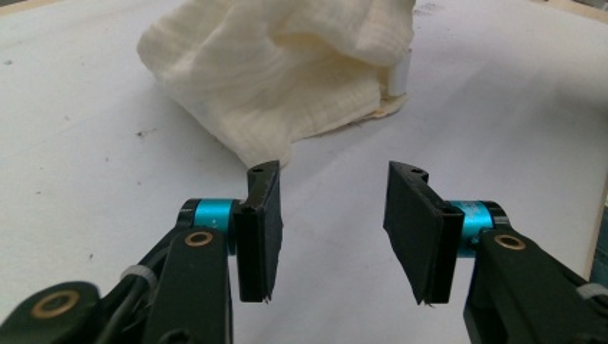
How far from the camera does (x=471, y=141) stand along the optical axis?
22.9cm

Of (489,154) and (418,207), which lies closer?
(418,207)

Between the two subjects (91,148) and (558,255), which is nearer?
(558,255)

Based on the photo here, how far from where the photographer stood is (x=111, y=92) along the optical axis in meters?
0.241

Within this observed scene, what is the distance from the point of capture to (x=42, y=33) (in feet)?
0.951

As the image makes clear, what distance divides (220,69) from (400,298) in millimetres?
155

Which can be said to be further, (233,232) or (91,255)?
(91,255)

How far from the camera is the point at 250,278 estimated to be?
7.4 cm

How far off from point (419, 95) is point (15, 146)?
0.295 m

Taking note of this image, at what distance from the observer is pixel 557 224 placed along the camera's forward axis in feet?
0.614

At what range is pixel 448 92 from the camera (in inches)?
10.54

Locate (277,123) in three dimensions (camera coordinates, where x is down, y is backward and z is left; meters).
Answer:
(-0.032, -0.208, 0.018)

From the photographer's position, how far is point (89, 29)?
301 millimetres

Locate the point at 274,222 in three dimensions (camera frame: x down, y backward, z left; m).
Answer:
(0.014, -0.083, 0.008)

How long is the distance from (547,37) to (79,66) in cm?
47.7

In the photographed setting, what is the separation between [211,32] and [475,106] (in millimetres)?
212

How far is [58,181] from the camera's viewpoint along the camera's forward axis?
18.4 cm
